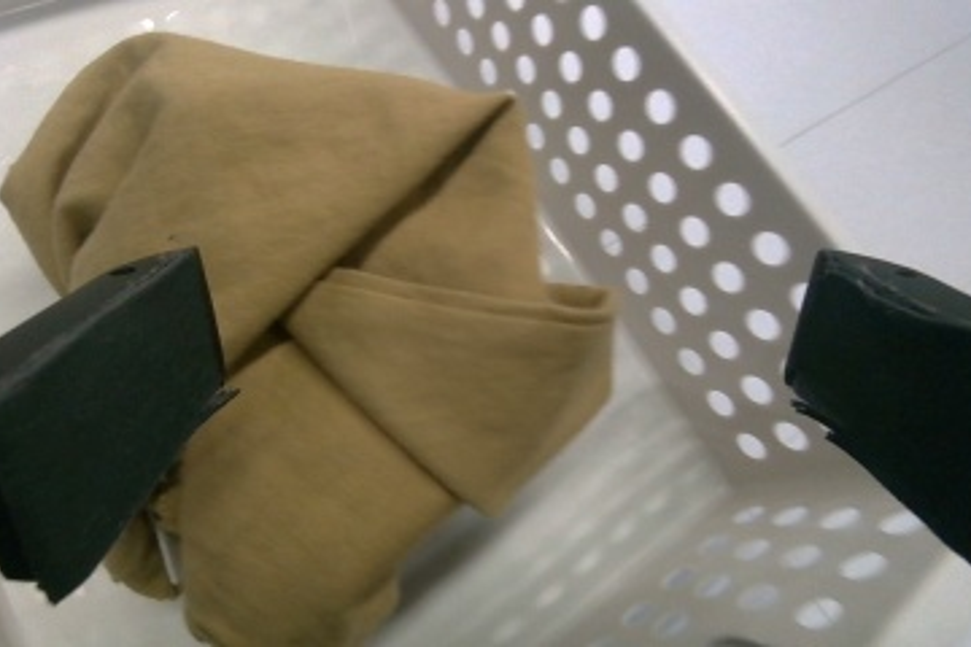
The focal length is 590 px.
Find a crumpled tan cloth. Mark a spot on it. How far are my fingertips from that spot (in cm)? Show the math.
Where the fingertips would meet: at (487, 298), depth ≈ 10.8 cm
Crumpled tan cloth: at (335, 335), depth ≈ 10.7 cm
Forward = object depth - fingertip depth = 10.7 - 10.8 = -0.1 cm
Right of the fingertips ≈ -2.8 cm
Down from the fingertips ≈ 0.7 cm
Total distance = sqrt(forward^2 + right^2 + down^2) = sqrt((-0.1)^2 + (-2.8)^2 + 0.7^2) = 2.9 cm
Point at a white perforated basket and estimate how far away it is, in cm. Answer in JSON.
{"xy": [683, 219], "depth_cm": 15.9}
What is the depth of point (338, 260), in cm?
11.0
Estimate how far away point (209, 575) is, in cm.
10.2
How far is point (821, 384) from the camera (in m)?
0.084
